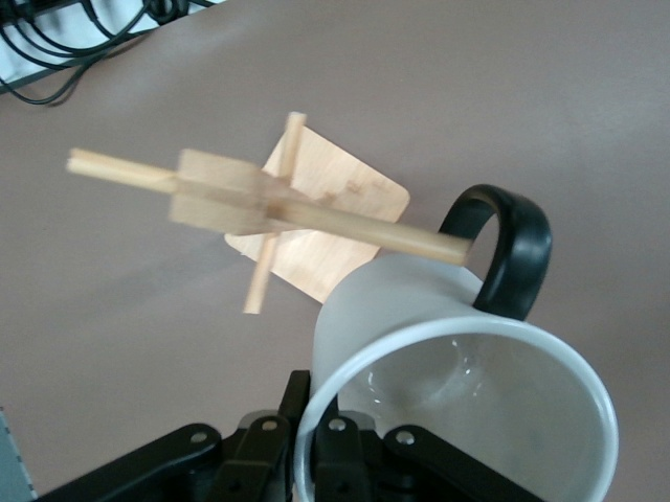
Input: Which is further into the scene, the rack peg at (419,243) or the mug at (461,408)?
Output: The mug
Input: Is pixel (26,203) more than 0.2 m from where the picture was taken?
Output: Yes
